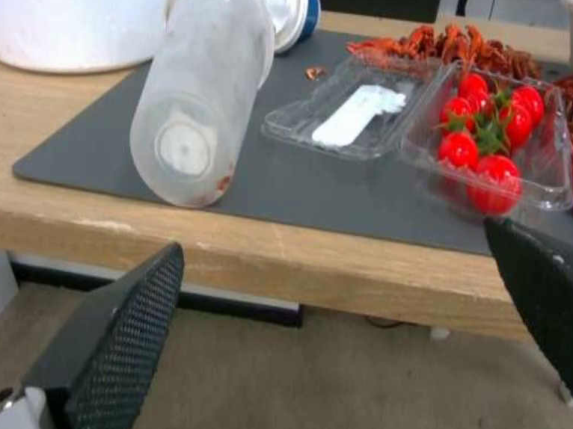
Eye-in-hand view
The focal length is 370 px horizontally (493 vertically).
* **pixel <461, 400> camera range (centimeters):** 108.7
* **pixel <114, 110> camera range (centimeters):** 31.5
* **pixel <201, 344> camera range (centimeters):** 115.4
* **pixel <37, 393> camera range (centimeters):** 6.7
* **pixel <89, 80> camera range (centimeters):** 36.5
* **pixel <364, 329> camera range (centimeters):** 124.1
